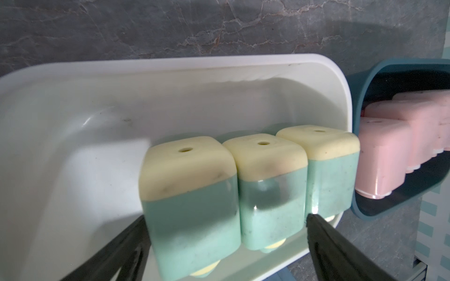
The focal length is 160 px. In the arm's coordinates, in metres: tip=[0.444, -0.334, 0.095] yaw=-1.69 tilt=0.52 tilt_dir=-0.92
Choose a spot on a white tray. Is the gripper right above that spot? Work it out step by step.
White tray: pixel (85, 115)
Where the gripper would land: (226, 225)
Gap right in the picture ≈ -0.090 m
Gap up in the picture ≈ 0.062 m
Picture right, in the arm's axes = (cos(yaw), sin(yaw)) = (cos(-1.69), sin(-1.69)) = (-0.119, -0.993)
Picture up, in the arm's axes = (-sin(yaw), cos(yaw)) = (0.993, -0.119)
Move = gap right × picture right + gap up × picture up = -0.090 × (-0.119, -0.993) + 0.062 × (0.993, -0.119) = (0.072, 0.082) m
New position = tip + move = (0.444, -0.334) + (0.072, 0.082) = (0.516, -0.252) m
Length of the move = √(0.072² + 0.082²) = 0.109 m
Lined up (within 0.02 m)? 0.109 ≥ 0.02, so no
